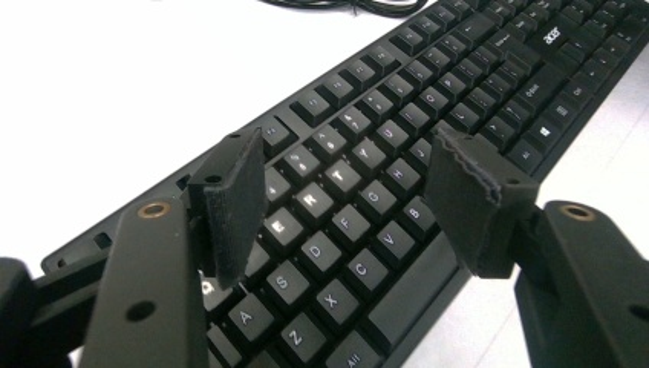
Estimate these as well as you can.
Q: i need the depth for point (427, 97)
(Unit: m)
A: 0.188 m
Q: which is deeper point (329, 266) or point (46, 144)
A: point (46, 144)
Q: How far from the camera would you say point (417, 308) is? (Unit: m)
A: 0.138 m
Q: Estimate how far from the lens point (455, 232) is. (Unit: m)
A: 0.094 m
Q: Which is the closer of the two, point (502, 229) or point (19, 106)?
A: point (502, 229)
